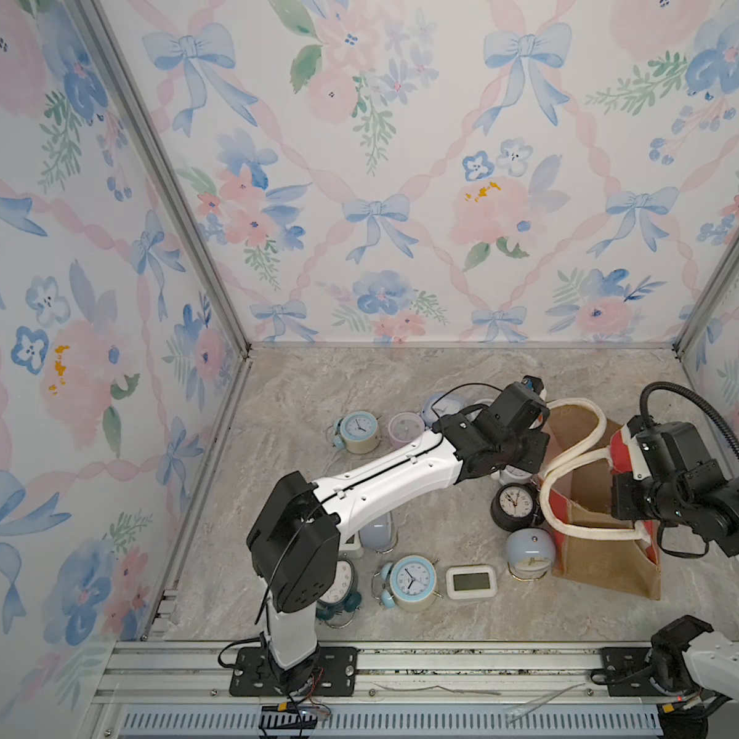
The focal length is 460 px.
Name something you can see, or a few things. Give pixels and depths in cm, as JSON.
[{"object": "aluminium front rail frame", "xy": [406, 677], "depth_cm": 76.4}]
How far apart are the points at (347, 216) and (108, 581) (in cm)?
81.2
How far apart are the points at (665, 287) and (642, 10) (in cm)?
58.3
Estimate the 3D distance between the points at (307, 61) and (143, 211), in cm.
41.3
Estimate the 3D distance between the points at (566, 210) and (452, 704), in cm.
95.7
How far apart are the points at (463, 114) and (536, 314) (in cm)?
51.8
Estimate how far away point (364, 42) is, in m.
0.758
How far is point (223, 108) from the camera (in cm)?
82.4
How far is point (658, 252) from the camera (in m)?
1.060
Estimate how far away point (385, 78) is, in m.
0.800
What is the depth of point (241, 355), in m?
1.260
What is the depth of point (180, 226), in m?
0.957
